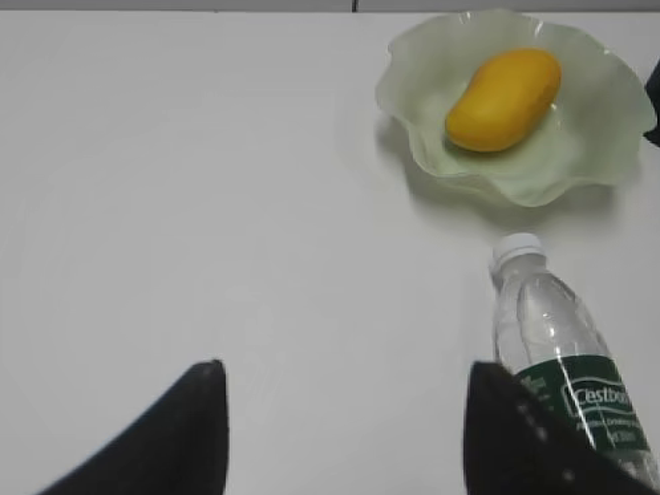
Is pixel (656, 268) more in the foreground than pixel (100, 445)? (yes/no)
no
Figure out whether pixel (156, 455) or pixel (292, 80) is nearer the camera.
pixel (156, 455)
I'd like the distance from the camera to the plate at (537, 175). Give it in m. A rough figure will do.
0.52
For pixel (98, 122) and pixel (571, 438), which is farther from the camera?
pixel (98, 122)
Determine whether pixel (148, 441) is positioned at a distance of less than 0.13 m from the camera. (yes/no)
yes
